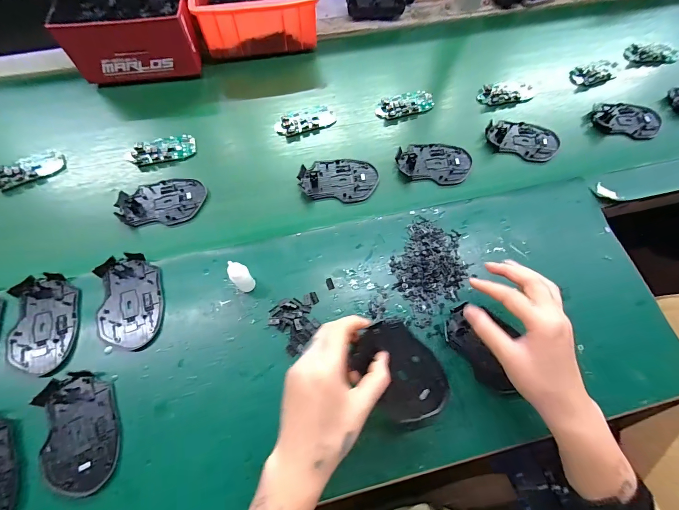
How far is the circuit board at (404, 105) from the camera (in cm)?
52.1
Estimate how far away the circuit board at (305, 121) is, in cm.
50.5
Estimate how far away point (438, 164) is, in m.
0.47
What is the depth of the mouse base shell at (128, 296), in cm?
37.4
